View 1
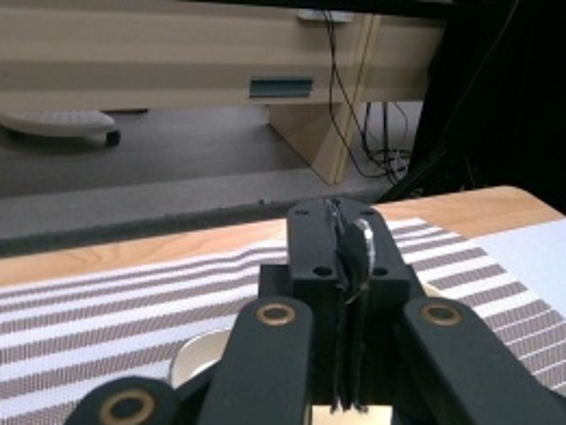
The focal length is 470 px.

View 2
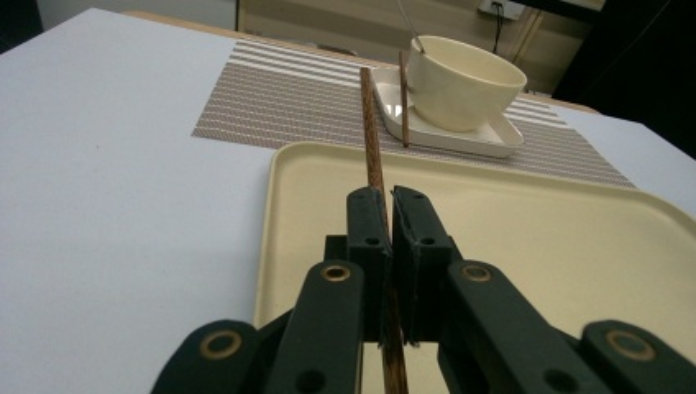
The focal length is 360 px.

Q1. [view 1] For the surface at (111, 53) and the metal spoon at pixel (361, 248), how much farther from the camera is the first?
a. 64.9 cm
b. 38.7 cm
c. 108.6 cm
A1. c

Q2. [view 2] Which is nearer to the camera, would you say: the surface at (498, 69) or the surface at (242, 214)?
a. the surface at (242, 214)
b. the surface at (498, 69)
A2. a

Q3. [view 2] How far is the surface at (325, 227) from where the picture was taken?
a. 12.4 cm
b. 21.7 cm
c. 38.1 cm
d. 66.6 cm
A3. b

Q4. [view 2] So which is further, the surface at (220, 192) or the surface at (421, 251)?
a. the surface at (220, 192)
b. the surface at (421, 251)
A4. a

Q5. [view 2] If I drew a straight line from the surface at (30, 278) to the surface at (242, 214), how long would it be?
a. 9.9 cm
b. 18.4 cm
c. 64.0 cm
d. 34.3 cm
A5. a

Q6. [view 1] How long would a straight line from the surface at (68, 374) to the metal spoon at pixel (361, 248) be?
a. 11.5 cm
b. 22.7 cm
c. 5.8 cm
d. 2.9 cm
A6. b

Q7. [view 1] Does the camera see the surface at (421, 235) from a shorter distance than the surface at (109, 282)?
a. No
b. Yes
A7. a

